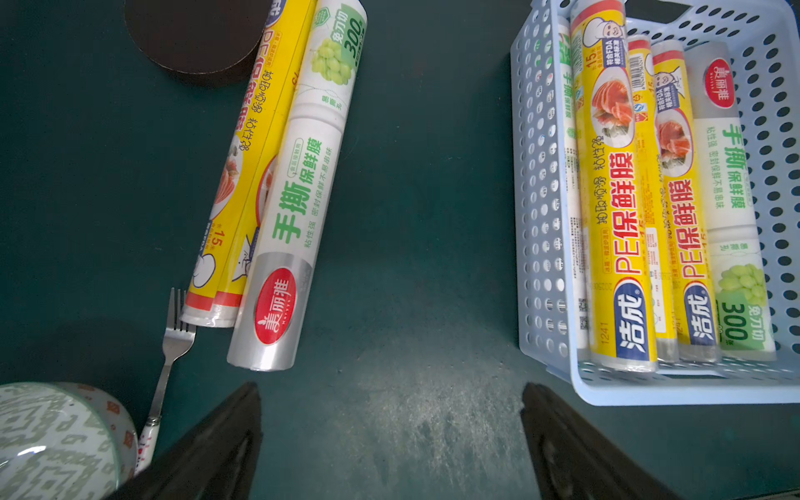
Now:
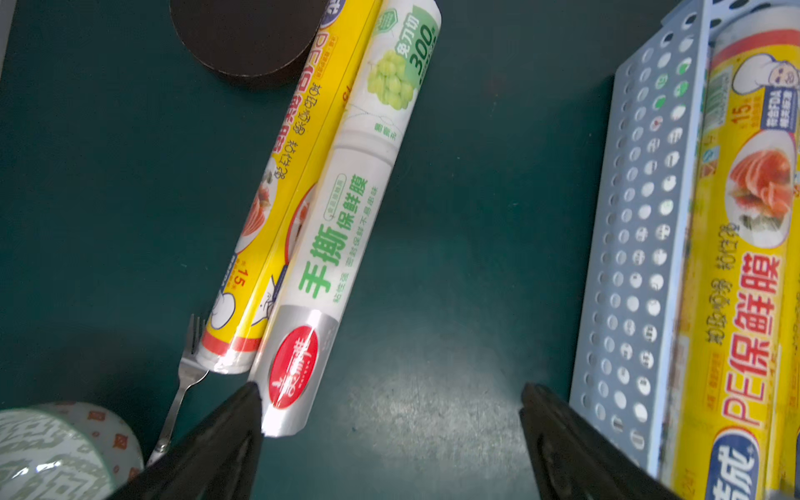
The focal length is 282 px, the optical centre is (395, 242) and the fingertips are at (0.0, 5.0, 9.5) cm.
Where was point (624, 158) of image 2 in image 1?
[524, 108]
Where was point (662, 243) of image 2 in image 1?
[554, 156]
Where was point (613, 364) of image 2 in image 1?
[539, 261]
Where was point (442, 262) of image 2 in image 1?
[396, 211]
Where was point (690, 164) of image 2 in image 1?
[559, 94]
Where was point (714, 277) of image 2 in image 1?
[595, 177]
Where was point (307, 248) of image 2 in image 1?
[275, 204]
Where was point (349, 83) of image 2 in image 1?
[296, 70]
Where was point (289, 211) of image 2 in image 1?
[256, 178]
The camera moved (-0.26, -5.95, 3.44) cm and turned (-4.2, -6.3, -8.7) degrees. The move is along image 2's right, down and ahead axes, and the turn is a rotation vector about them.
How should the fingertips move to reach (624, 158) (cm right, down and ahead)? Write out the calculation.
Same point in image 1: (524, 108)
Lens distortion: small, but non-square pixels can throw off triangulation
Depth by eye ≈ 21.8 cm
Right of the camera ≈ 17.8 cm
Down from the camera ≈ -6.1 cm
From the fingertips = (right, down, depth) - fingertips = (17.8, -6.1, 21.8) - (0.0, 5.0, 9.5) = (17.8, -11.1, 12.3) cm
Is that point where the fingertips would close? no
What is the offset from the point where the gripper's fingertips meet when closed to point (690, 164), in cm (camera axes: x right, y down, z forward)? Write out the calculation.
Same point in image 1: (559, 94)
Lens distortion: small, but non-square pixels can throw off triangulation
Depth by eye ≈ 16.3 cm
Right of the camera ≈ 17.2 cm
Down from the camera ≈ -4.2 cm
From the fingertips = (right, down, depth) - fingertips = (17.2, -4.2, 16.3) - (0.0, 5.0, 9.5) = (17.2, -9.2, 6.8) cm
Is that point where the fingertips would close? no
